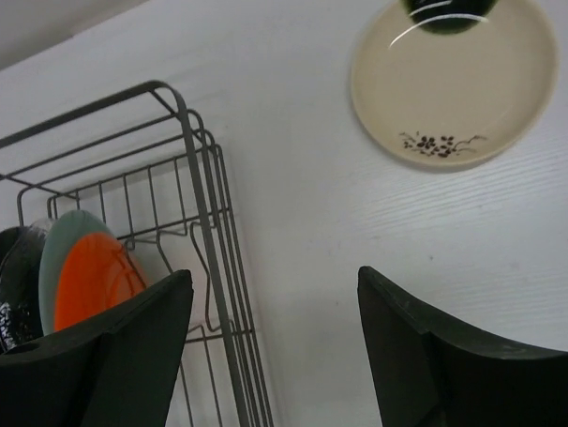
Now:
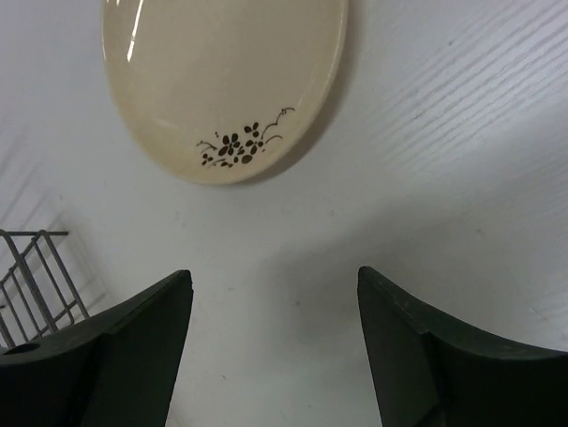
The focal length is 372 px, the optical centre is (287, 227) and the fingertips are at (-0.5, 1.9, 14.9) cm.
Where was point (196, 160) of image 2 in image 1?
[398, 143]
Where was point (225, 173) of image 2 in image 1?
[424, 158]
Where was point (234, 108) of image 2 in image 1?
[438, 122]
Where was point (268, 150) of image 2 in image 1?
[462, 156]
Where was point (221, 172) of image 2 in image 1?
[421, 156]
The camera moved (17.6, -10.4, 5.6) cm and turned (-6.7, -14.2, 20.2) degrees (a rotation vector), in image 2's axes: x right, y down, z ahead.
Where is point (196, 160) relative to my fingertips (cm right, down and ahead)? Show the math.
Same point in image 1: (398, 143)
Lens distortion: small
Without the rotation = (398, 143) rotated by (6.7, 14.2, -20.2) degrees = (463, 29)
Disparity in x = 463 - 196 = 267 px
Pixels from centre = 463 - 287 = 176 px
Depth = (focal length * move right - pixels from centre * move ahead) / disparity = (372 * 17.6 - 176 * 5.6) / 267 = (6547.2 - 985.6) / 267 = 5561.6 / 267 = 20.8 cm
Right of the camera = (x - centre x) * depth / focal length = (196 - 287) * 20.8 / 372 = -5.1 cm
Down from the camera = (y - centre y) * depth / focal length = (160 - 227) * 20.8 / 372 = -3.7 cm
Offset = (right, down, depth) - fingertips = (-5.1, -3.7, 20.8) - (-0.5, 1.9, 14.9) = (-4.6, -5.6, 5.9) cm
If I closed now, would that point be between the fingertips? no
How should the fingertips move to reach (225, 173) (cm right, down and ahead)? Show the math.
Same point in image 1: (424, 158)
Lens distortion: small
Without the rotation = (424, 158) rotated by (6.7, 14.2, -20.2) degrees = (500, 31)
Disparity in x = 500 - 225 = 275 px
Pixels from centre = 500 - 287 = 213 px
Depth = (focal length * move right - pixels from centre * move ahead) / disparity = (372 * 17.6 - 213 * 5.6) / 275 = (6547.2 - 1192.8) / 275 = 5354.4 / 275 = 19.5 cm
Right of the camera = (x - centre x) * depth / focal length = (225 - 287) * 19.5 / 372 = -3.2 cm
Down from the camera = (y - centre y) * depth / focal length = (173 - 227) * 19.5 / 372 = -2.8 cm
Offset = (right, down, depth) - fingertips = (-3.2, -2.8, 19.5) - (-0.5, 1.9, 14.9) = (-2.7, -4.7, 4.6) cm
If I closed now, would that point be between the fingertips? no
